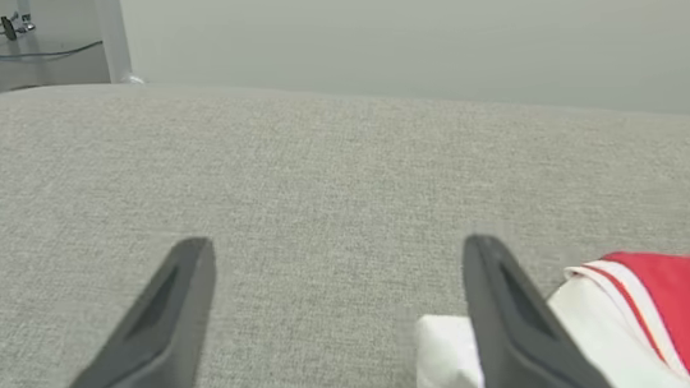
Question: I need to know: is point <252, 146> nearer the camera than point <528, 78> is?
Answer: yes

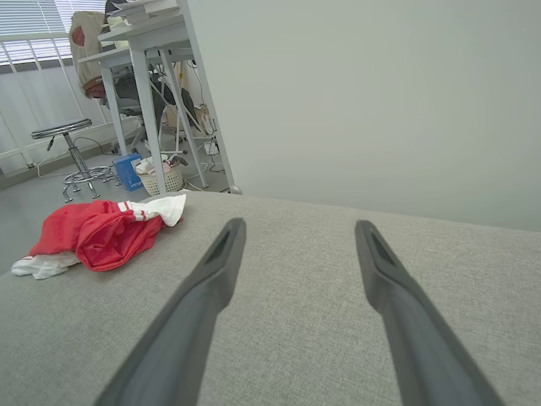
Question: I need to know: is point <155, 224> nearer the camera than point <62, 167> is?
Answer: yes

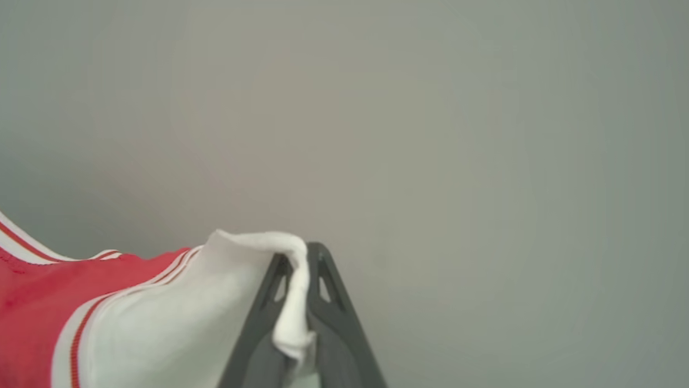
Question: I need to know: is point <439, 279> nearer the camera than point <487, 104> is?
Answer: no

